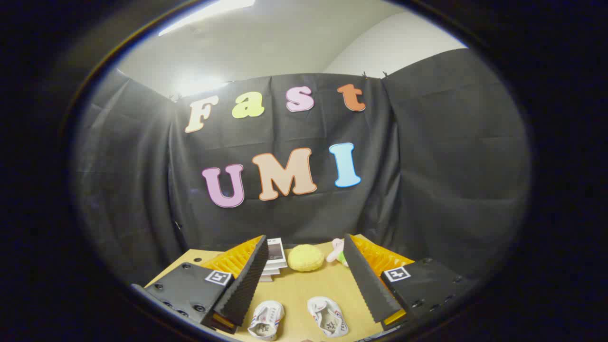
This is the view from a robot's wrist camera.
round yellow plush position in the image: <305, 257>
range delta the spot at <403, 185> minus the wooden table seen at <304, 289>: 0.576m
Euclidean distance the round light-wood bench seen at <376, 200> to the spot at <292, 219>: Not visible
